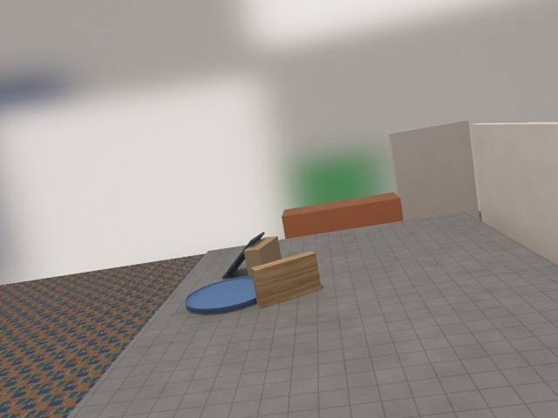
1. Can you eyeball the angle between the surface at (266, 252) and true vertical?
1 deg.
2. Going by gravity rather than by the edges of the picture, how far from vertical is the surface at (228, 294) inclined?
90 deg.
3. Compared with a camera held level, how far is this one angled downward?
9 deg.
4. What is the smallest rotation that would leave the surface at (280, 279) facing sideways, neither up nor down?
0 deg.
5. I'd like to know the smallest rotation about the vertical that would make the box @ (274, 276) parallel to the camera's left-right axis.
24 deg.
